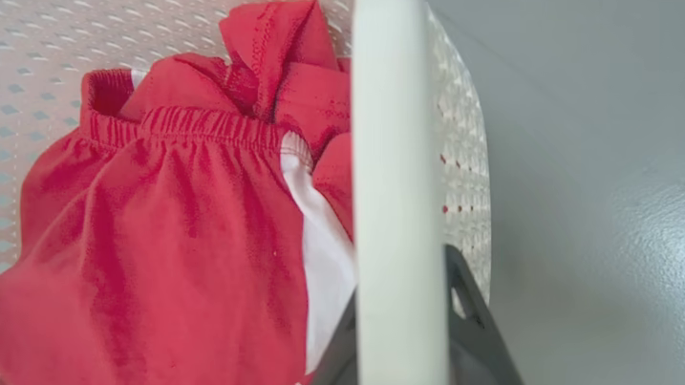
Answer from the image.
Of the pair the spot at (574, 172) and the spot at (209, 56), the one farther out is the spot at (209, 56).
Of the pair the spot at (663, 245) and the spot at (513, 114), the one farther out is the spot at (513, 114).
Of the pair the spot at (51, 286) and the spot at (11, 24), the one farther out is the spot at (11, 24).
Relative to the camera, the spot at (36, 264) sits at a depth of 0.184 metres.
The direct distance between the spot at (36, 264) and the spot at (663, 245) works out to 0.240 metres.
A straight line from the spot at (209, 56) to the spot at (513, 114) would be 0.137 metres long.
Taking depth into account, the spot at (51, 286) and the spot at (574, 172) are 0.205 metres apart.
